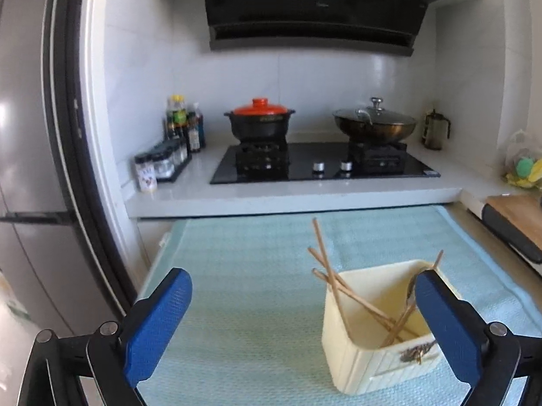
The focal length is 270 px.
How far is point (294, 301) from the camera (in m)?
0.442
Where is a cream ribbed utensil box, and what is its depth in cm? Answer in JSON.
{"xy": [360, 366], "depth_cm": 23.8}
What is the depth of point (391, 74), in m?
1.129
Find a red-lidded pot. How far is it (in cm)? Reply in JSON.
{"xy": [261, 119], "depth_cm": 83.6}
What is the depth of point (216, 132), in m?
1.151
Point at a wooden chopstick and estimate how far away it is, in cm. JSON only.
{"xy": [331, 278], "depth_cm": 30.8}
